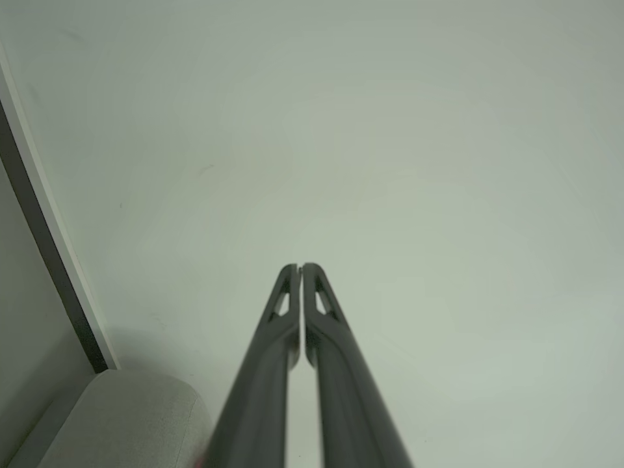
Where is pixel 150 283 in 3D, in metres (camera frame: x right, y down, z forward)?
(-0.352, 0.108, 0.666)

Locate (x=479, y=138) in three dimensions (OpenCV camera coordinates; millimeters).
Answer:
(292, -167, 571)

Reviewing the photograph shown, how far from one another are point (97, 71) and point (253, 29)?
0.255m

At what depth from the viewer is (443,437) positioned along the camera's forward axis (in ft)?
3.198

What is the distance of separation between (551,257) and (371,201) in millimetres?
422

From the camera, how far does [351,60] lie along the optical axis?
1.648 feet

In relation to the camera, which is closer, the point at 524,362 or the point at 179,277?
the point at 179,277

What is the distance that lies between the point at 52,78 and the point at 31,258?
0.352 m

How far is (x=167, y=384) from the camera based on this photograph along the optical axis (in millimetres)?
650

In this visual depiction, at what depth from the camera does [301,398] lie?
819mm

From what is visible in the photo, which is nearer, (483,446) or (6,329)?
(6,329)

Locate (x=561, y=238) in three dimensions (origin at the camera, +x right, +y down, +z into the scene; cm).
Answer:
(52.0, 1.0, 67.3)

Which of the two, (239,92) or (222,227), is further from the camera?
(222,227)

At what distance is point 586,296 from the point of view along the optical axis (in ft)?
2.432

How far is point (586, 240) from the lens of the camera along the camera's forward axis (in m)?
0.674

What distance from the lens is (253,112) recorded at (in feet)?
1.726

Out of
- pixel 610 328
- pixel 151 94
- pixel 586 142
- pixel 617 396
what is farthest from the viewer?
pixel 617 396

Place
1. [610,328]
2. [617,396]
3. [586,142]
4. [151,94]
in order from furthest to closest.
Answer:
[617,396] → [610,328] → [586,142] → [151,94]

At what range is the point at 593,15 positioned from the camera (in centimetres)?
49.2

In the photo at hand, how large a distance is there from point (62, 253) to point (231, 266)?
34.6 cm

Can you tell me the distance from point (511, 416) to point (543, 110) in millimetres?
876

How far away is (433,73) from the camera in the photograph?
520mm

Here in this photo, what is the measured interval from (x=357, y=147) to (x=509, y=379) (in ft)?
2.550
